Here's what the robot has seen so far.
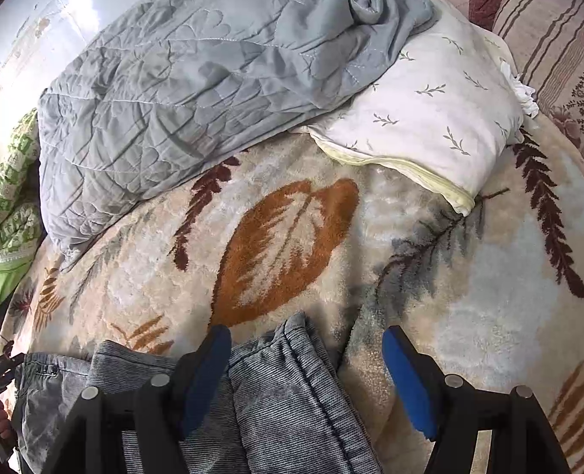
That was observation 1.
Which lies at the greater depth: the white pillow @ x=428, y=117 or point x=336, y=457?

The white pillow @ x=428, y=117

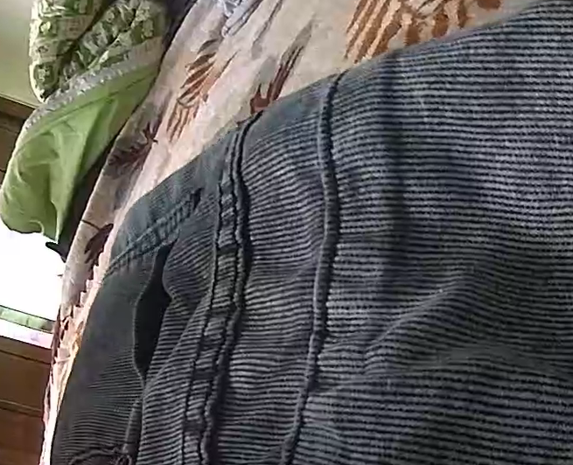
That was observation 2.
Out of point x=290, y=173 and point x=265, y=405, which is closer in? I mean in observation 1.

Point x=265, y=405

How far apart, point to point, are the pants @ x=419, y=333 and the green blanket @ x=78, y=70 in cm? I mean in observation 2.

76.6 cm

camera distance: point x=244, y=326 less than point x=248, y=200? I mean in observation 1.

Yes

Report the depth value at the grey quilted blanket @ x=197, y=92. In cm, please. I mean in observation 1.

22.2 cm

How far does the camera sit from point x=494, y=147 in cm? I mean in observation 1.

15.8 cm

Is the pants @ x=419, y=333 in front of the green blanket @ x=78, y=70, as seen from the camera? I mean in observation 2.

Yes

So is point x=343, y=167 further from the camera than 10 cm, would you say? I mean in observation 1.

Yes

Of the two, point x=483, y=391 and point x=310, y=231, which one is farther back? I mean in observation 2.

Point x=310, y=231

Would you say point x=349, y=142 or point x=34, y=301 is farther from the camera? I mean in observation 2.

Point x=34, y=301

